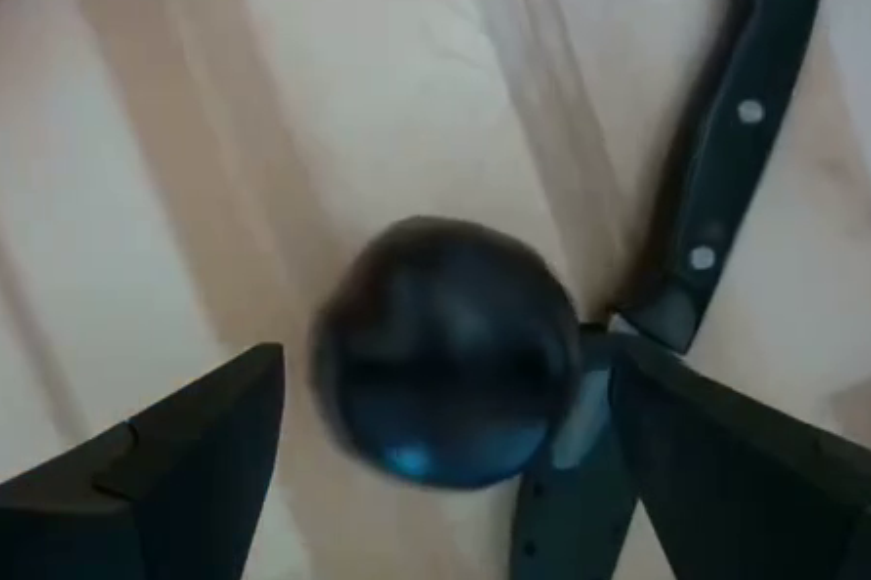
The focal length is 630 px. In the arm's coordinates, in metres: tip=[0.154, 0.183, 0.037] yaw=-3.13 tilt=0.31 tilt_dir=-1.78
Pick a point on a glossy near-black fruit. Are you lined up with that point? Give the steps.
Glossy near-black fruit: at (448, 331)
Spot straight below the gripper: (452, 371)
Offset right in the image: about 0.000 m
Offset up in the image: about 0.007 m
Image right, in the arm's axes = (cos(yaw), sin(yaw)) = (cos(-3.13), sin(-3.13)) = (-1.000, -0.012)
Image up, in the arm's axes = (-sin(yaw), cos(yaw)) = (0.012, -1.000)
Move = offset right * image right + offset up * image up = 0.000 * (-1.000, -0.012) + 0.007 * (0.012, -1.000) = (0.000, -0.007) m
Goal = tip + move = (0.154, 0.183) + (0.000, -0.007) = (0.154, 0.176) m
Distance to move = sqrt(0.000^2 + (-0.007)^2) = 0.007 m
Lined up (within 0.02 m)? 0.007 < 0.02, so yes
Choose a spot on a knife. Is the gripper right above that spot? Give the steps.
Knife: at (577, 495)
Spot straight below the gripper: (452, 371)
Offset right in the image: about 0.037 m
Offset up in the image: about -0.037 m
Image right, in the arm's axes = (cos(yaw), sin(yaw)) = (cos(-3.13), sin(-3.13)) = (-1.000, -0.012)
Image up, in the arm's axes = (-sin(yaw), cos(yaw)) = (0.012, -1.000)
Move = offset right * image right + offset up * image up = 0.037 * (-1.000, -0.012) + (-0.037) * (0.012, -1.000) = (-0.037, 0.037) m
Goal = tip + move = (0.154, 0.183) + (-0.037, 0.037) = (0.117, 0.220) m
Distance to move = sqrt((-0.037)^2 + 0.037^2) = 0.052 m
Lined up (within 0.02 m)? 0.052 >= 0.02, so no
